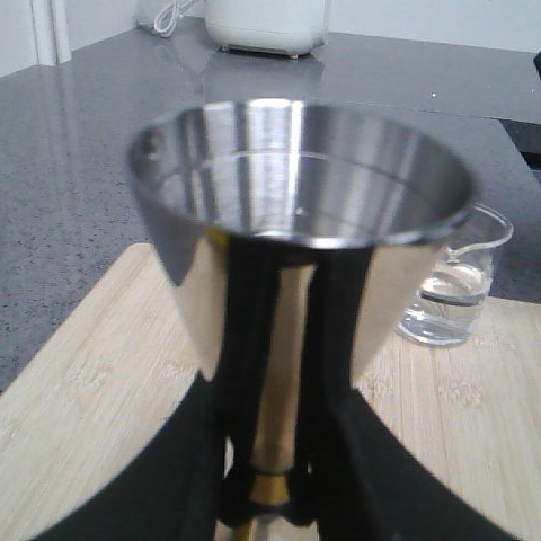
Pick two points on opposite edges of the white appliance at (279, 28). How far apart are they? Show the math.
Actual span ≈ 20.1 cm
Edge pixels: (207, 28), (327, 28)
Span in pixels = 327 - 207 = 120 px
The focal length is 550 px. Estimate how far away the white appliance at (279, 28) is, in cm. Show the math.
Depth = focal length × actual span / span in pixels = 550 × 20.1 / 120 = 92.1 cm
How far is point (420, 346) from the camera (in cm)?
27.2
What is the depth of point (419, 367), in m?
0.259
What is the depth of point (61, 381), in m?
0.233
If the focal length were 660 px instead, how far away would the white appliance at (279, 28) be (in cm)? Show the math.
Depth = focal length × actual span / span in pixels = 660 × 20.1 / 120 = 110.6 cm
